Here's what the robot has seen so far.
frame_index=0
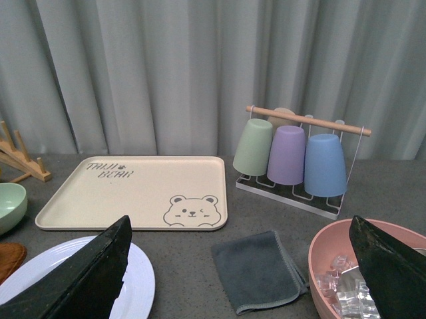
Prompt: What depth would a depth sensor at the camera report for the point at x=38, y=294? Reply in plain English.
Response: Maybe 6.2cm.

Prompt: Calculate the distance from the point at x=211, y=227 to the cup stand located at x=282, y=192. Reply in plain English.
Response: Straight line: 19.5cm.

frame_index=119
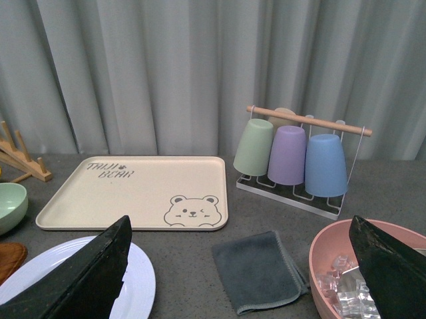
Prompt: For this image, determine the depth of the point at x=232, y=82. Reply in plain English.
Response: Maybe 69.2cm.

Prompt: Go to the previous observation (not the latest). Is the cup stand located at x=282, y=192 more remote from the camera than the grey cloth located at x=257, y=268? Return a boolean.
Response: True

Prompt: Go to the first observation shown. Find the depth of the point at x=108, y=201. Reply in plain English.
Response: Close to 59.2cm.

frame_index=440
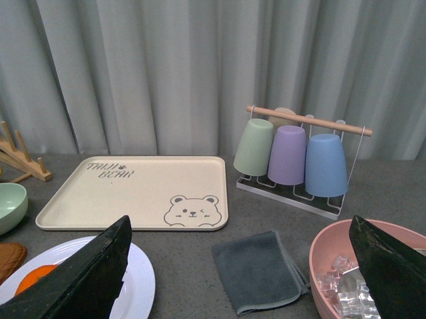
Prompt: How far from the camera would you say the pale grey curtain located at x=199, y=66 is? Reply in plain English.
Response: It's roughly 64.6cm from the lens.

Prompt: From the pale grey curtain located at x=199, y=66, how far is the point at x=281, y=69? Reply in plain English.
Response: Looks like 21.3cm.

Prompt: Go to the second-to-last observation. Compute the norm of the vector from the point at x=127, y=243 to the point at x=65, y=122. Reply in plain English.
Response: The distance is about 75.7cm.

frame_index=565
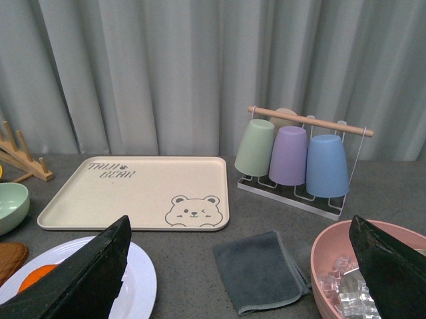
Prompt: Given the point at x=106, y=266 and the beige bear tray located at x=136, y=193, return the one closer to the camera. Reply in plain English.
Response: The point at x=106, y=266 is nearer.

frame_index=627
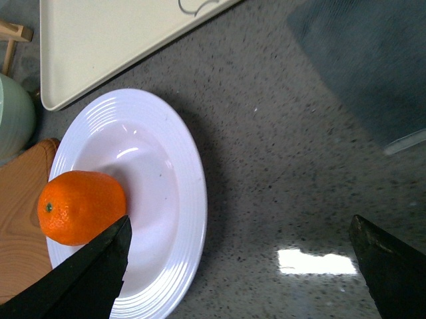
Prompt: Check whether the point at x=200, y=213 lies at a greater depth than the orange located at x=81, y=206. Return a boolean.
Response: False

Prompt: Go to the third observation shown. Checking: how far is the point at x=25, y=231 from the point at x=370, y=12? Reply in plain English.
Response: Best guess: 88.8cm.

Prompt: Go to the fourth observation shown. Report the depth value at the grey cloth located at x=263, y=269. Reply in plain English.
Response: Around 42.4cm.

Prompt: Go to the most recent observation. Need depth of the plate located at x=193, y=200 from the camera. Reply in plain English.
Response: Approximately 19.8cm.

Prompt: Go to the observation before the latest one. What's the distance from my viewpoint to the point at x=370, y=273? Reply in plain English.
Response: Close to 8.8cm.

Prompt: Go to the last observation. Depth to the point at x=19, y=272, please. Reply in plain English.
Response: The depth is 35.5cm.

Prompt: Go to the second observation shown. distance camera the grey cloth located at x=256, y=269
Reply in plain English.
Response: 42.3cm or so.

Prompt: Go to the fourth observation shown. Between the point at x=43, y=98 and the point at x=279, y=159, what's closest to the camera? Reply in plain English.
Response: The point at x=279, y=159 is nearer.

